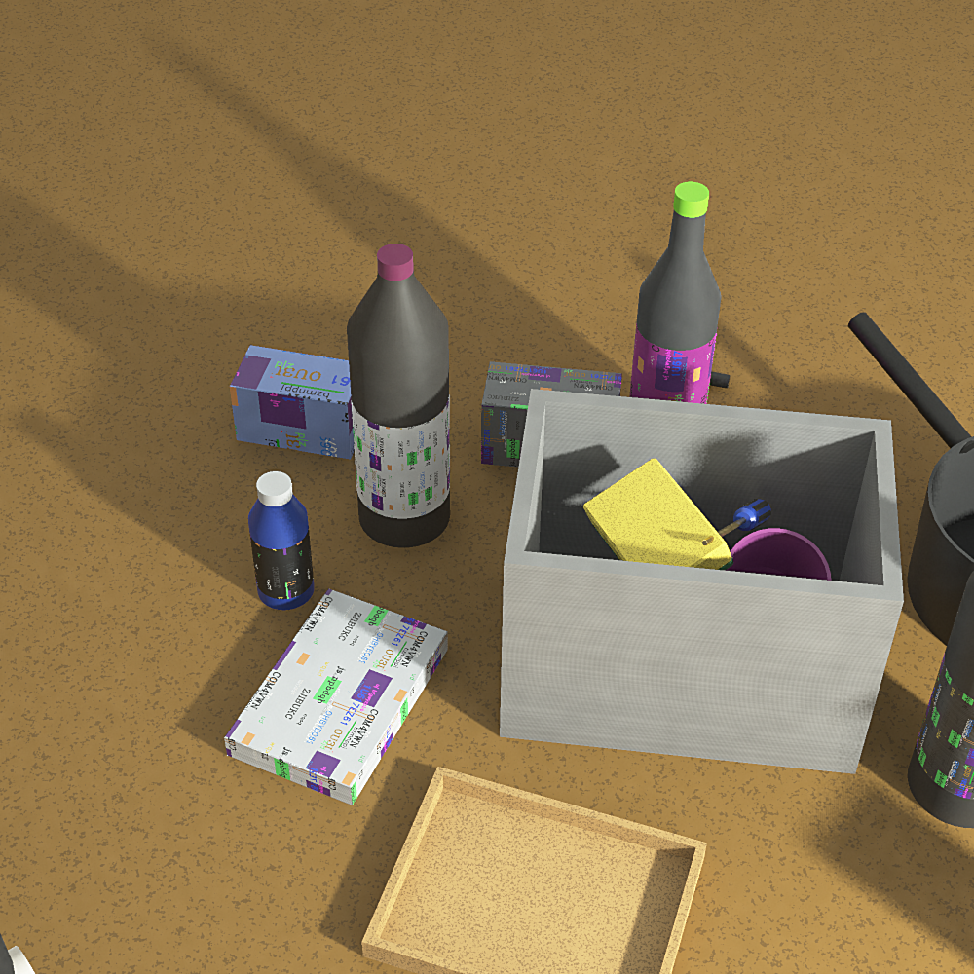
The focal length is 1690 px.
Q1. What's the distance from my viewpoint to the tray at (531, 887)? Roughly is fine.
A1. 1.3 meters

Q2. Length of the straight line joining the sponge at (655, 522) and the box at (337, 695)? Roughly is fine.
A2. 0.3 meters

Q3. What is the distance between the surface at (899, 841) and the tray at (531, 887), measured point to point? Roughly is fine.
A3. 0.3 meters

